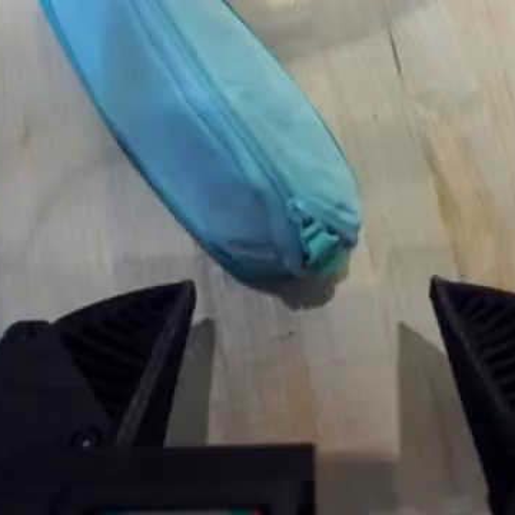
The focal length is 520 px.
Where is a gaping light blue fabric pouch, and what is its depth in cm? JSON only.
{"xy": [212, 120], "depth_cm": 19.8}
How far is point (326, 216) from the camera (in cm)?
21.0
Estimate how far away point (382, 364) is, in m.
0.269
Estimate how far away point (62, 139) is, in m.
0.277
